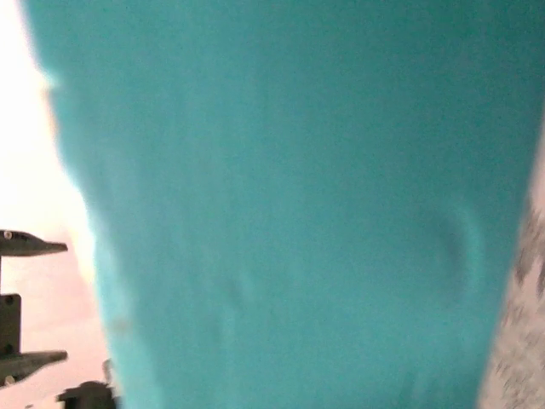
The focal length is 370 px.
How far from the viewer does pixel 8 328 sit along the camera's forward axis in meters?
0.301

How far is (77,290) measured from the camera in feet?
2.714

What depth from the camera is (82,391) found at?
57.9 centimetres

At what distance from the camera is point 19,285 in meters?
0.764

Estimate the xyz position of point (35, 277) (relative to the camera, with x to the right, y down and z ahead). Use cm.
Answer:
(-49.8, 15.3, 77.7)

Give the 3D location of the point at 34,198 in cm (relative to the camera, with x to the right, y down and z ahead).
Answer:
(-47.8, -1.1, 74.6)

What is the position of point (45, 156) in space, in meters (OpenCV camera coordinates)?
(-0.452, -0.096, 0.740)

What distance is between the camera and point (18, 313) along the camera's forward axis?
0.313 meters

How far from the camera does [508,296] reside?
9.51 inches

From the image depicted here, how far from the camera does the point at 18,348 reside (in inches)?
12.09

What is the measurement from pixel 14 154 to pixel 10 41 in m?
0.205

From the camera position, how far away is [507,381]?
0.760 ft

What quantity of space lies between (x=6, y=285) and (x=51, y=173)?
245 mm

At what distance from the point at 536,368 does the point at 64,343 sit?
2.992ft

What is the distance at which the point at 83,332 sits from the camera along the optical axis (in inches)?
33.68
